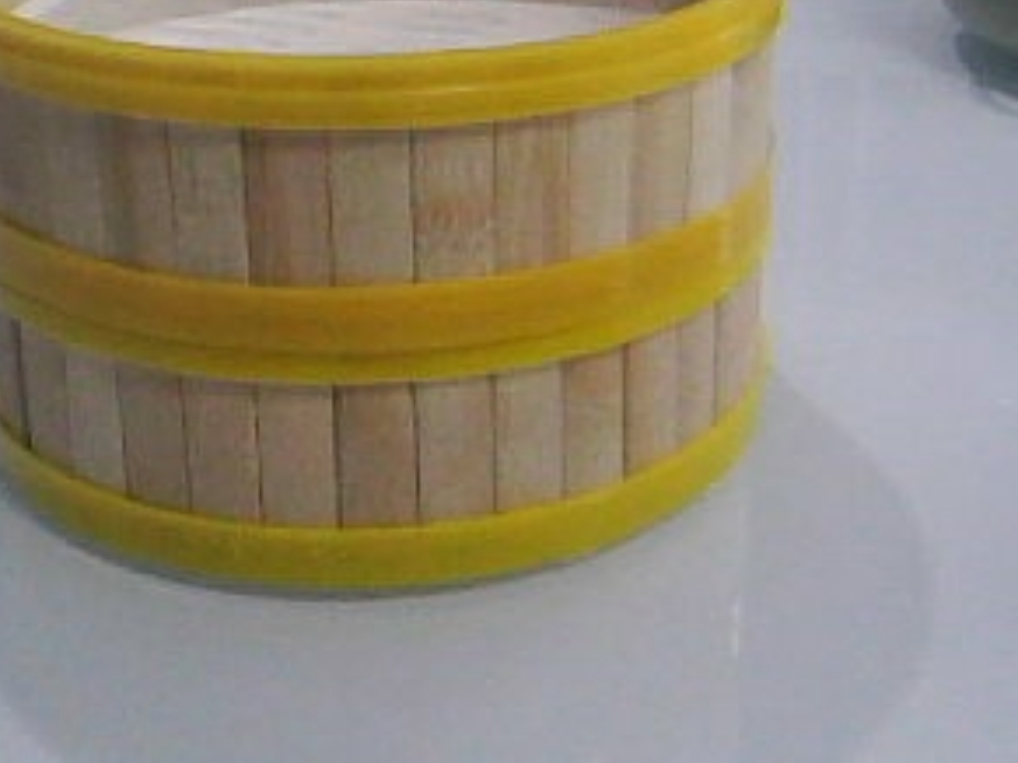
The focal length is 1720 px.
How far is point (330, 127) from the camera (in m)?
0.36
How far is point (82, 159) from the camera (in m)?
0.38
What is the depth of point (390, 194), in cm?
36.6
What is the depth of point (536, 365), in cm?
38.9
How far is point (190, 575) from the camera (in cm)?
40.7
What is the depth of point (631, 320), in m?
0.40
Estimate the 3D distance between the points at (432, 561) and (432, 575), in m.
0.004
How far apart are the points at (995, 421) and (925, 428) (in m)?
0.02
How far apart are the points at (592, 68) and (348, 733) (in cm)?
15.0
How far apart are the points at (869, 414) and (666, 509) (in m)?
0.08
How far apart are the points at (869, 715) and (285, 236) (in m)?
0.16
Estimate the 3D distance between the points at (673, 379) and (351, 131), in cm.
10.8
